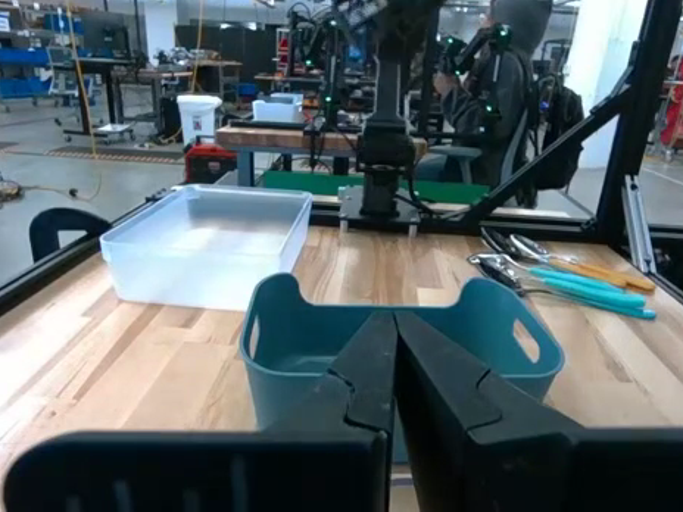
With respect to the gripper, is the teal bin near <298, 333> located on the left or on the right? Reply in plain English. -> Left, as far as I can tell.
the depth at the teal bin near <298, 333>? Reply in plain English. -> Around 40.7 centimeters.
